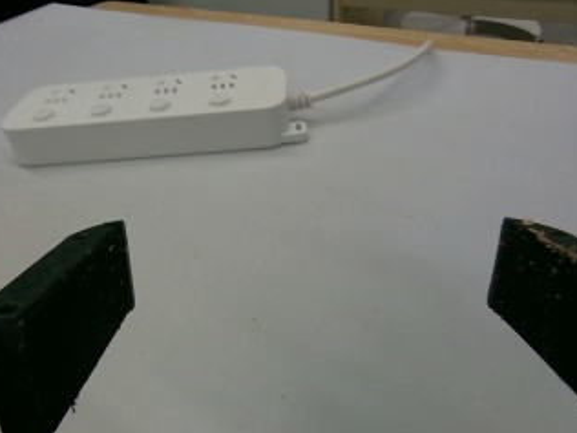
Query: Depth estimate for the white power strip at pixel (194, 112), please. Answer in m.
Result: Roughly 0.263 m.
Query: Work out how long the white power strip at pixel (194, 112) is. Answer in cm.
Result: Looks like 19.4 cm.
